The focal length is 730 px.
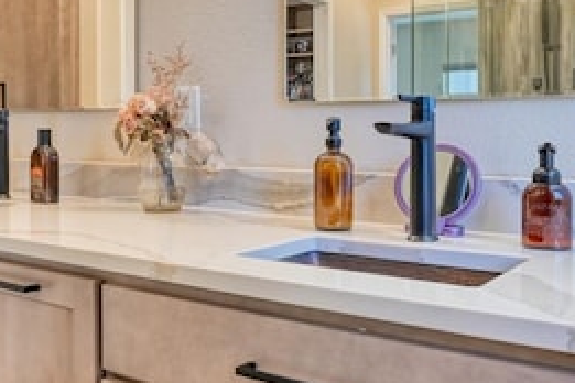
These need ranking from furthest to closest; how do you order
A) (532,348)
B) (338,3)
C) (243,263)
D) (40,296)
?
(338,3) → (40,296) → (243,263) → (532,348)

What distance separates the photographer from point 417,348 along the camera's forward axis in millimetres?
884

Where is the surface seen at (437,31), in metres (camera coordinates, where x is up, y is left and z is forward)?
(0.32, -0.29, 1.47)

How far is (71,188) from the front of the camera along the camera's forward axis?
2063mm

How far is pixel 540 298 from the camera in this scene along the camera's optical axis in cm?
89

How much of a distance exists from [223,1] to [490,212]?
81cm

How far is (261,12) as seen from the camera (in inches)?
66.6

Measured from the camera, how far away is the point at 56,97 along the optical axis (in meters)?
2.13

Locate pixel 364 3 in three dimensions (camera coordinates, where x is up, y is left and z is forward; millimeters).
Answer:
(400, -161, 1539)

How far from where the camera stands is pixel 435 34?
1468 mm

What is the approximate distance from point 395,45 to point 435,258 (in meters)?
0.49

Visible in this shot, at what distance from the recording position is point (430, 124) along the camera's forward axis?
4.31 feet

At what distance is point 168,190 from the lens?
1708 millimetres

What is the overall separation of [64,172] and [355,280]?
134cm

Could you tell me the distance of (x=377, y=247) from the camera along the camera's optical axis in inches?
51.2

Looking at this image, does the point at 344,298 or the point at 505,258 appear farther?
the point at 505,258

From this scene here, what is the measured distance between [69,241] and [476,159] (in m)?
0.78

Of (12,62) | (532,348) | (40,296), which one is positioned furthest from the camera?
(12,62)

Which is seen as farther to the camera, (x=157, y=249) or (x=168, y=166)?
(x=168, y=166)

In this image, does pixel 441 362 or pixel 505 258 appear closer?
pixel 441 362

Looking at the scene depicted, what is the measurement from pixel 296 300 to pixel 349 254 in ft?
1.29

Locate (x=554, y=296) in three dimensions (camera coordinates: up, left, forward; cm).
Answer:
(-12, -31, 90)

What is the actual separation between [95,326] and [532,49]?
0.92 metres
